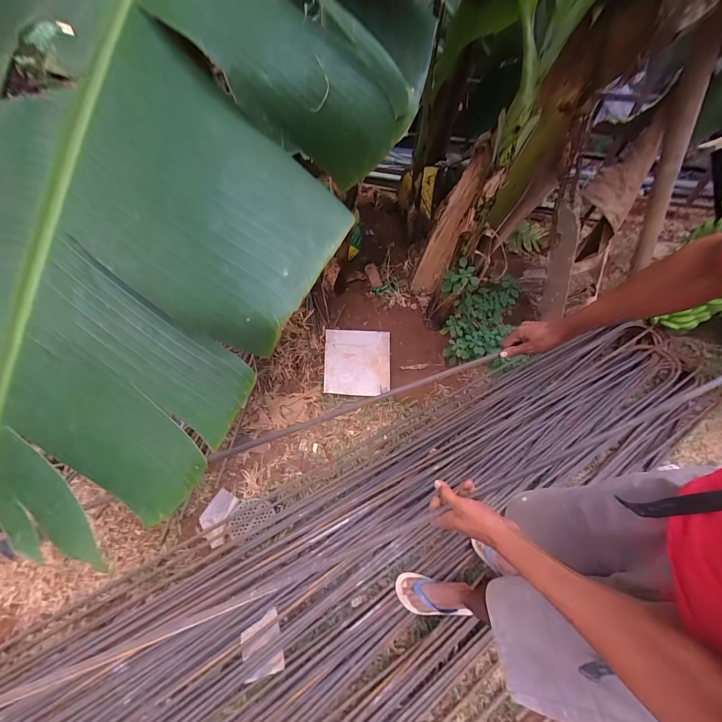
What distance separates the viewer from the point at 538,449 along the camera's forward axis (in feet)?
4.800

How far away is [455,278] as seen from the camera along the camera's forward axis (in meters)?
1.371

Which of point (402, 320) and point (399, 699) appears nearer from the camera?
point (399, 699)

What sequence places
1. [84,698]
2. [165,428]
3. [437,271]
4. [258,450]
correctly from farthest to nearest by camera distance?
[437,271], [258,450], [84,698], [165,428]

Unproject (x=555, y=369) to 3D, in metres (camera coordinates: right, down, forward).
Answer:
(0.918, 0.038, 1.624)

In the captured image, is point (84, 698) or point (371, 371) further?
point (371, 371)

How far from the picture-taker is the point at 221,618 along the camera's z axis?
1062 millimetres

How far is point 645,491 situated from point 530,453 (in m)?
0.935

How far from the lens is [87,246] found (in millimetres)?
278

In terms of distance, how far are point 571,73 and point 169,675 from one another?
2.149m

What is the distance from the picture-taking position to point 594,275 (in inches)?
69.19

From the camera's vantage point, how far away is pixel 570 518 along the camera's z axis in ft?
2.217

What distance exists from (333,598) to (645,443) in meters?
1.491

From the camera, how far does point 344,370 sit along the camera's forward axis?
156.7cm

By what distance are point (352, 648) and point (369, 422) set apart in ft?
2.549

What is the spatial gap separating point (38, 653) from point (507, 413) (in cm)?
180.7

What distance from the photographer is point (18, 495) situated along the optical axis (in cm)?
30.8

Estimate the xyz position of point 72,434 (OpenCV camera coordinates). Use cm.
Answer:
(-26.7, 6.7, 31.1)

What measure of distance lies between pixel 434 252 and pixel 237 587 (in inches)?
60.28

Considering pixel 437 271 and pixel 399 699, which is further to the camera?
pixel 437 271

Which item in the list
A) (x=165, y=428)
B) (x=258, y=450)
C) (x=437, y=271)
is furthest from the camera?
(x=437, y=271)

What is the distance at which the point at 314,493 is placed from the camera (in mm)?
1288

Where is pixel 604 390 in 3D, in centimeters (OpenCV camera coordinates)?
(115.6, 13.9, 163.2)
